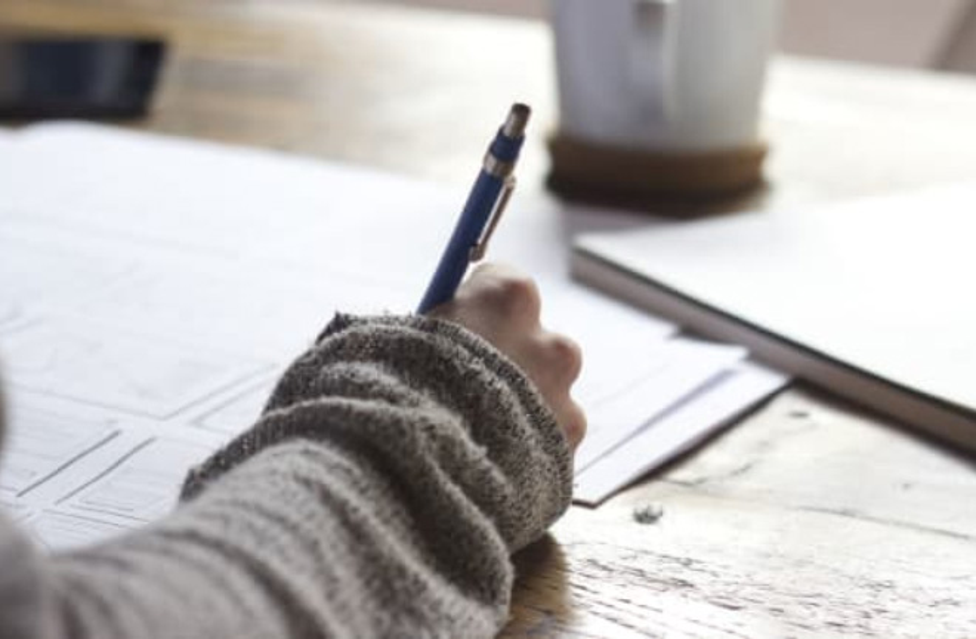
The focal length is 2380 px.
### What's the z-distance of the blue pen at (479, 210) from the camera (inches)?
Roughly 33 in from the viewpoint.

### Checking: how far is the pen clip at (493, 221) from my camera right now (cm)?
Somewhere near 84 cm.

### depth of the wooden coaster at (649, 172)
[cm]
About 121 cm from the camera.

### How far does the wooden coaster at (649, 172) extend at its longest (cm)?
I'd guess 11 cm.

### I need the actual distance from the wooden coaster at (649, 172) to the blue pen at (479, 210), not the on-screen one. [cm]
I'd say 39 cm.

